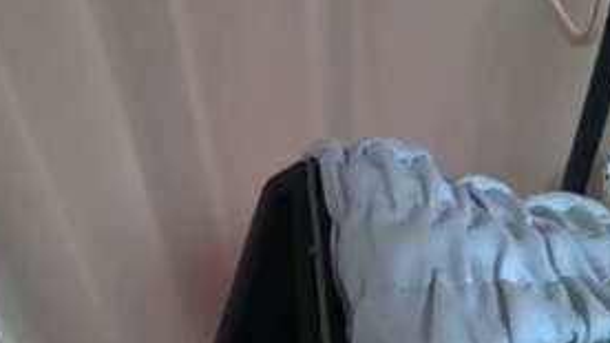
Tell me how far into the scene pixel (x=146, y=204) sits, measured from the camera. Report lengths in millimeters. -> 692 mm.
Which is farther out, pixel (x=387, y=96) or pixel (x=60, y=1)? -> Pixel (x=387, y=96).
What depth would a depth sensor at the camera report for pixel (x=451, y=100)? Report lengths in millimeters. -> 828 mm.
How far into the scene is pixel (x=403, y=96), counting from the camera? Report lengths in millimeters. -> 794 mm.
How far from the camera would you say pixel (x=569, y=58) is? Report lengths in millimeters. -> 886 mm.
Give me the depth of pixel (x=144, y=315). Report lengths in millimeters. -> 814 mm.
